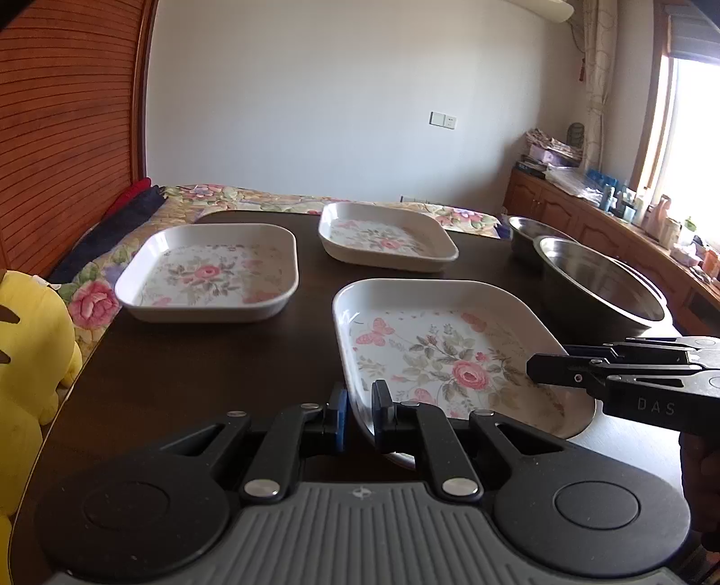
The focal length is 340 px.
[request] Now determine: the spot at x=443, y=182 or the spot at x=429, y=238, which is farther from the camera? Answer in a sentence.
[reply] The spot at x=443, y=182 sits farther back.
[request] Find the depth of the spot at x=425, y=51. Tell me briefly.
[reply] 1512 mm, roughly.
[request] What's the length of the vector from the spot at x=588, y=273 to the spot at x=363, y=319? Tell me briefly.
[reply] Straight line: 302 mm.
